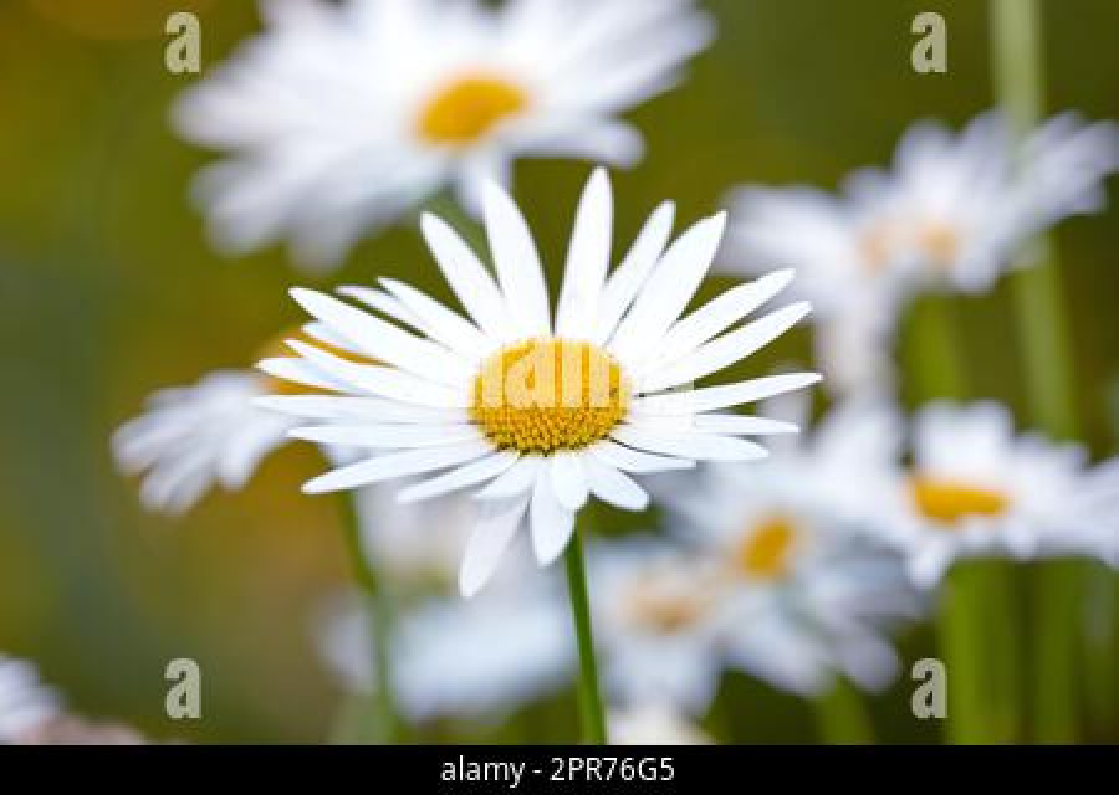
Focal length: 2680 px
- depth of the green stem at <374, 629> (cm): 33.4
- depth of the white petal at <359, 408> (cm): 29.4
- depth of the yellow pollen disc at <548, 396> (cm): 30.4
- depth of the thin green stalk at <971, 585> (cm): 36.4
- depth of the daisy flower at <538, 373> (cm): 30.7
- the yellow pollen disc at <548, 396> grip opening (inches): 0.7
